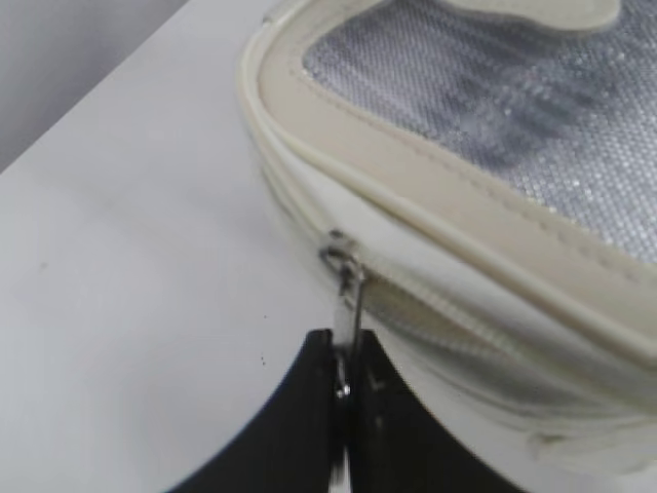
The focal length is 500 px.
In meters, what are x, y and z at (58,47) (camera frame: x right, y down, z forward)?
(-0.201, -0.135, 0.379)

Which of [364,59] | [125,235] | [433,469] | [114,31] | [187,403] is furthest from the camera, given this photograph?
[114,31]

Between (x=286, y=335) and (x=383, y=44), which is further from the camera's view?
(x=286, y=335)

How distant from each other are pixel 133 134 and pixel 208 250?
0.387 ft

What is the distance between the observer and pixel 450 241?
0.093m

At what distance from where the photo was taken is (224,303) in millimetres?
265

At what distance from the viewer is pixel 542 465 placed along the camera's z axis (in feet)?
0.649

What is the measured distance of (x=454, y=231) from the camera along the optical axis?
9.3 centimetres

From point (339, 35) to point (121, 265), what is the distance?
21.0 centimetres

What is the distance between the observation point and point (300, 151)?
114 millimetres

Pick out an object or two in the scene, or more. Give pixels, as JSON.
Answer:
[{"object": "cream zipper track", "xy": [435, 312]}]

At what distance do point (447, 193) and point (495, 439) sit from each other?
0.148 m

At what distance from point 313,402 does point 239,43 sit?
33.3 cm

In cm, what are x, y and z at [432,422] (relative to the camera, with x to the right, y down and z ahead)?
(1.6, 3.0, 7.9)

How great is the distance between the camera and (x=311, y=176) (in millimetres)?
111

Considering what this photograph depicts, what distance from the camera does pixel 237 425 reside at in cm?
23.2

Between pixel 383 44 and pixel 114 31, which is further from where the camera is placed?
pixel 114 31

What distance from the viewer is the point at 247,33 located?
1.221ft
